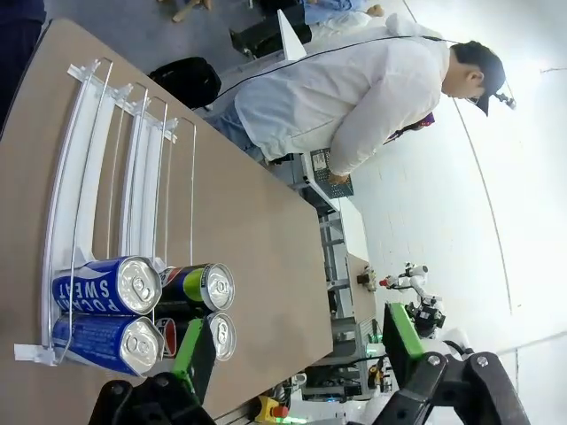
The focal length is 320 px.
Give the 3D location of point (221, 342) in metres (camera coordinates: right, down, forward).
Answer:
(-0.070, 0.137, 0.333)

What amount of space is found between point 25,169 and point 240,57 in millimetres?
3106

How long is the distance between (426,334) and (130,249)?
96.0cm

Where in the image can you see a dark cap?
(485, 65)

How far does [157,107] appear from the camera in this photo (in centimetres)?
52.4

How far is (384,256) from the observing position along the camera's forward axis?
4015 mm

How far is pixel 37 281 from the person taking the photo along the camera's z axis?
0.894 ft

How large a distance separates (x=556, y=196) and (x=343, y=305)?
3125 mm

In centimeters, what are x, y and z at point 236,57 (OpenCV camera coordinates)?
(-48.3, -163.7, 298.0)

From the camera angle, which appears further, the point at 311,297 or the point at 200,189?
the point at 311,297

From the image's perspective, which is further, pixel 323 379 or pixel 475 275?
pixel 475 275

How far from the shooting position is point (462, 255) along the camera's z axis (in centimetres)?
354.2

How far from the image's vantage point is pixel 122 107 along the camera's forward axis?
17.35 inches

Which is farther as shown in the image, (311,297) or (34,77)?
(311,297)

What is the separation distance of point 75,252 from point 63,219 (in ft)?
0.14

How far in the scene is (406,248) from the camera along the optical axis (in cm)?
390.7

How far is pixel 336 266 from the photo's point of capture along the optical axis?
3472 millimetres

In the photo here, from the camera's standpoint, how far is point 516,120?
133.36 inches

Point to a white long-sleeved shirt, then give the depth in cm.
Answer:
[337,106], 89.1 cm
